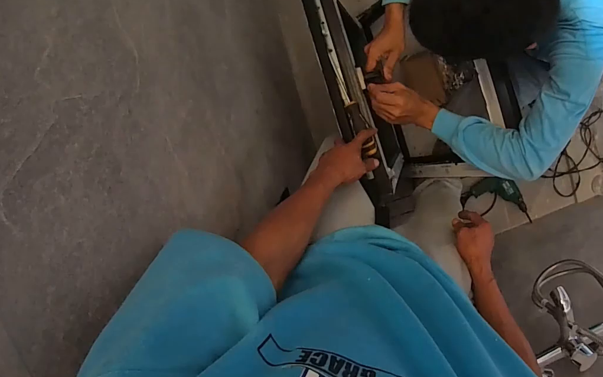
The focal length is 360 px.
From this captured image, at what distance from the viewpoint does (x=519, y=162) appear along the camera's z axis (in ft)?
1.919

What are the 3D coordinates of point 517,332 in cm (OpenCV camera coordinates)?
(28.2, 20.5, 40.4)

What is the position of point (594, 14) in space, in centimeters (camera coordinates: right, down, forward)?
(46.7, -29.8, 40.4)

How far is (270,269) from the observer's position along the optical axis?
0.377 meters

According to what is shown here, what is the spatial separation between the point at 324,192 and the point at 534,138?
1.318ft

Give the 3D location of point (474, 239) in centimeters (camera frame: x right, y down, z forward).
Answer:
(28.1, 8.8, 54.6)

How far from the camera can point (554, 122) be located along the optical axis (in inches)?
20.56

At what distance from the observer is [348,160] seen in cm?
57.9

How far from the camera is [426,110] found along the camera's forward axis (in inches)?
26.15

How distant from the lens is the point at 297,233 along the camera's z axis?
0.430 meters

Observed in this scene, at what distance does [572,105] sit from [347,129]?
1.395 feet

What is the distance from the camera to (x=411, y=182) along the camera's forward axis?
3.679 feet

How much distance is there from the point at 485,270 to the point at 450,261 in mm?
58

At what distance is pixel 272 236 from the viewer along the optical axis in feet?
1.292

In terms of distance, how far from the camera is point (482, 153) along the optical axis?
2.029 feet
